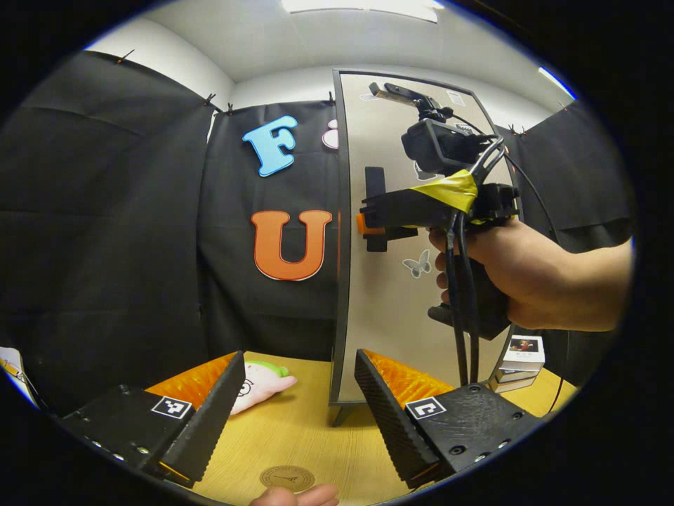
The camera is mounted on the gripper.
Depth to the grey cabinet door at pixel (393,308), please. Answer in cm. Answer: Its depth is about 35.0 centimetres.
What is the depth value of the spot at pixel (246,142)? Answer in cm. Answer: Close to 100.2 centimetres.
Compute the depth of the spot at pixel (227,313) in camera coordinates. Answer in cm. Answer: It's 89.7 centimetres away.
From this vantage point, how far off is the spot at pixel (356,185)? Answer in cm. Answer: About 36.7 centimetres from the camera.
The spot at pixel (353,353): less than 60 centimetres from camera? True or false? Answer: true
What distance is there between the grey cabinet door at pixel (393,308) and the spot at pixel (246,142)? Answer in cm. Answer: Looks like 116.6 centimetres.
